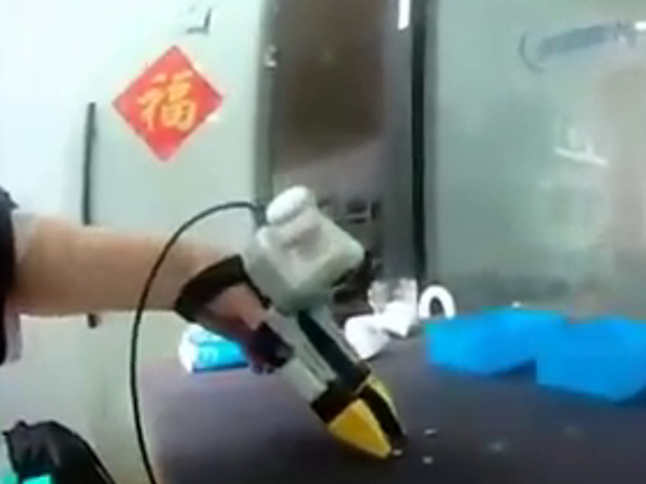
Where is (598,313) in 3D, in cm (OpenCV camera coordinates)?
(46.4, 11.9, 73.0)

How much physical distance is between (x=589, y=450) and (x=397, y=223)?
88.6 cm

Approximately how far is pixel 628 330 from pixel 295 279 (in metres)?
0.425

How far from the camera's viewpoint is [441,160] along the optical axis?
1074mm

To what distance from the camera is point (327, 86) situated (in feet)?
5.328

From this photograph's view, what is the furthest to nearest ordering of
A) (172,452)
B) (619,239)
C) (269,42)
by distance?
(269,42) > (619,239) > (172,452)

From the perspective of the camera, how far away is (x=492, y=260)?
94.8 centimetres

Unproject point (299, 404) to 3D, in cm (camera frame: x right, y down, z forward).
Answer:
(-3.1, 16.6, 49.8)

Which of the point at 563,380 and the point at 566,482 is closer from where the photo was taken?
the point at 566,482

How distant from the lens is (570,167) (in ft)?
2.515

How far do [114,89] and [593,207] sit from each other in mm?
1728

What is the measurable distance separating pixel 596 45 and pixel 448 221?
1.643ft

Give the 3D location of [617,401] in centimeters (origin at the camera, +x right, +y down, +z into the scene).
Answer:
(26.7, 14.9, 37.6)

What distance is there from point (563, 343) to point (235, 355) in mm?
449

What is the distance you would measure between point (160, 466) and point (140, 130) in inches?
64.47

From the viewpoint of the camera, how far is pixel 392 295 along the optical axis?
0.913m

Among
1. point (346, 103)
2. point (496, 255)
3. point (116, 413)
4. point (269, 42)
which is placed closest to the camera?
point (496, 255)

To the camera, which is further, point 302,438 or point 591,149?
point 591,149

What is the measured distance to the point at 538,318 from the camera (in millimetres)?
631

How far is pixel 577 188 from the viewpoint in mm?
757

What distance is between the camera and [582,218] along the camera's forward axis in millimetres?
751

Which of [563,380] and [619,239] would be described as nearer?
[563,380]

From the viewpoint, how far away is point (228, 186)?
1.909 metres
